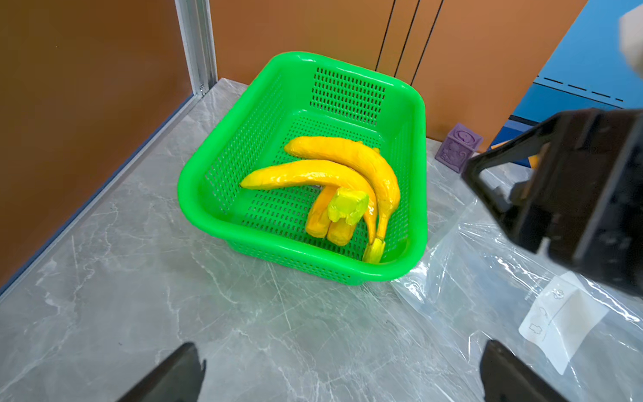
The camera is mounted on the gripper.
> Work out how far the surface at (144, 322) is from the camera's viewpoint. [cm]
That's 31 cm.
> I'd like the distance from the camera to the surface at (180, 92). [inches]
22 in.
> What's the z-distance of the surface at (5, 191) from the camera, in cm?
It's about 32 cm away.
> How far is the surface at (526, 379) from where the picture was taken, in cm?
It's roughly 7 cm from the lens.
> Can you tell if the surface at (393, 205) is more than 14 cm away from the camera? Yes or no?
Yes.
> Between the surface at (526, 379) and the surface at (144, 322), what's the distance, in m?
approx 0.34 m
